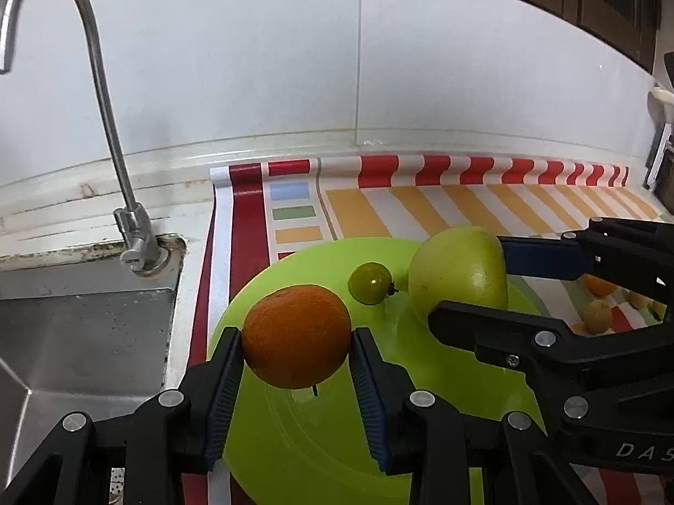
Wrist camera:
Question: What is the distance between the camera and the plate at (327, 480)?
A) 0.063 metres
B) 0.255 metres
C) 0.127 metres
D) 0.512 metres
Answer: C) 0.127 metres

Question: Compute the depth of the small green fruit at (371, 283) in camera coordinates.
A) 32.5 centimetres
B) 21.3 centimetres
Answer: B) 21.3 centimetres

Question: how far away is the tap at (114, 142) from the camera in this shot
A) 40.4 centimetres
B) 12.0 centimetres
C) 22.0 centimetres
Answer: C) 22.0 centimetres

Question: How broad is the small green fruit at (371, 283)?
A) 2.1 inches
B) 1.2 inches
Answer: B) 1.2 inches

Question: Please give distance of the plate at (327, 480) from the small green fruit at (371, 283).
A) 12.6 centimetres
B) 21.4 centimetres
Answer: A) 12.6 centimetres

